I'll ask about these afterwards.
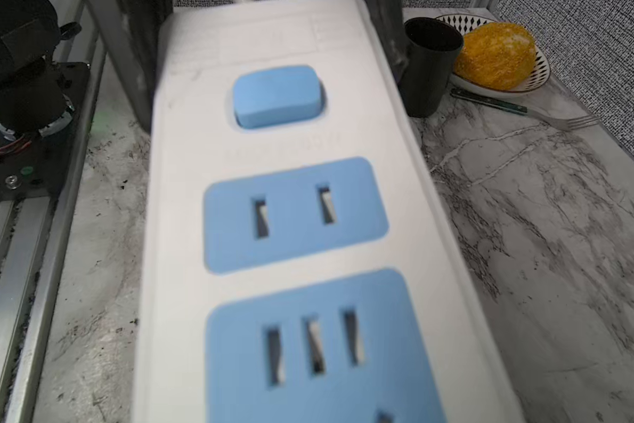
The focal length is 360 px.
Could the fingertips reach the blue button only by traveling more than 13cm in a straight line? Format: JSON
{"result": false}
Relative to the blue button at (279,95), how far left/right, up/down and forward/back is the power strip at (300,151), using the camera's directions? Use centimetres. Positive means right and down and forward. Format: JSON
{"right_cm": 0.6, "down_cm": 1.3, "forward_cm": -0.4}
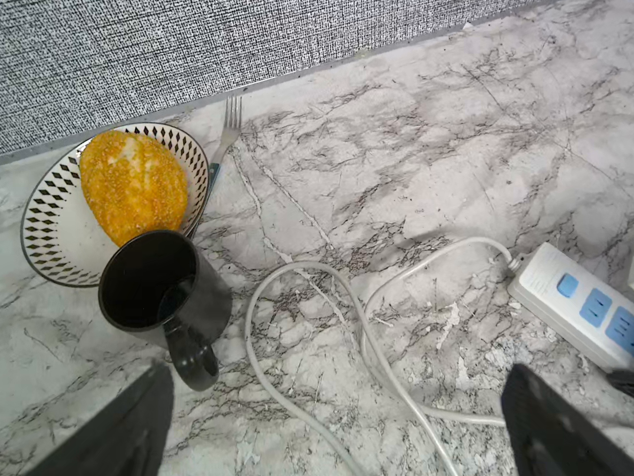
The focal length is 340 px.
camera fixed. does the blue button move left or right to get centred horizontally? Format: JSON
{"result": "left"}
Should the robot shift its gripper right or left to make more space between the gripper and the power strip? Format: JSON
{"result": "left"}
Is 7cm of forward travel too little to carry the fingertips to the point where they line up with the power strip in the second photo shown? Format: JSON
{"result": true}
